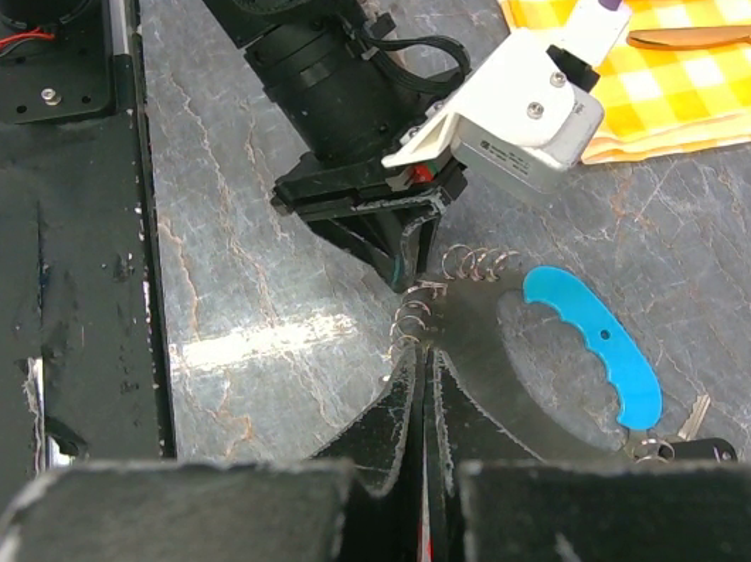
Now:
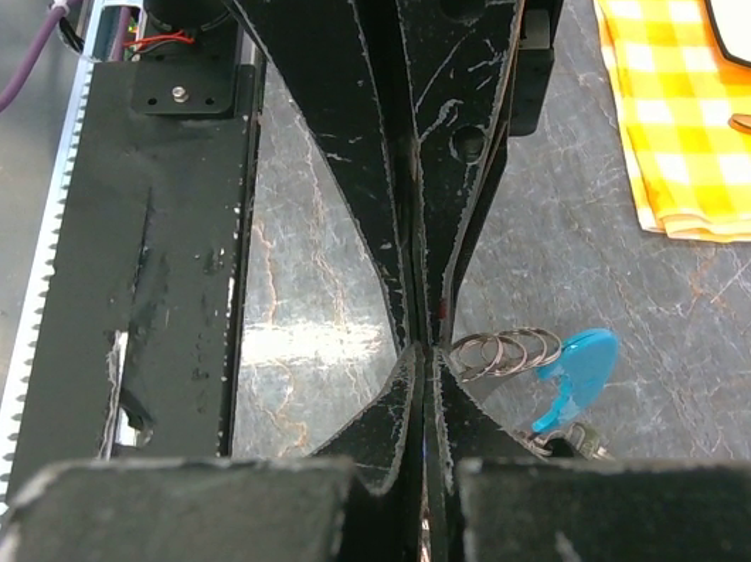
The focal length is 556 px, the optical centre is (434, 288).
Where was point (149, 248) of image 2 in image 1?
[49, 266]
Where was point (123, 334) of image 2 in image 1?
[37, 360]
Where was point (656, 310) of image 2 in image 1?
[583, 238]
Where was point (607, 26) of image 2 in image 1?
out of view
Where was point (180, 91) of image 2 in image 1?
[50, 93]
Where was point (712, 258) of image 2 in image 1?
[629, 178]
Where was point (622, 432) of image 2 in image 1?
[567, 363]
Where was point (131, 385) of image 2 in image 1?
[56, 412]
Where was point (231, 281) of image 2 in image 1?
[145, 284]
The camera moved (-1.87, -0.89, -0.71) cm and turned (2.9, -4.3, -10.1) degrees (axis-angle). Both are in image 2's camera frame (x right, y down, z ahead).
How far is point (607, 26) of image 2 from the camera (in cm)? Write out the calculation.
Match in image 1: out of view, so can't triangulate
Depth by eye ≈ 43.8 cm
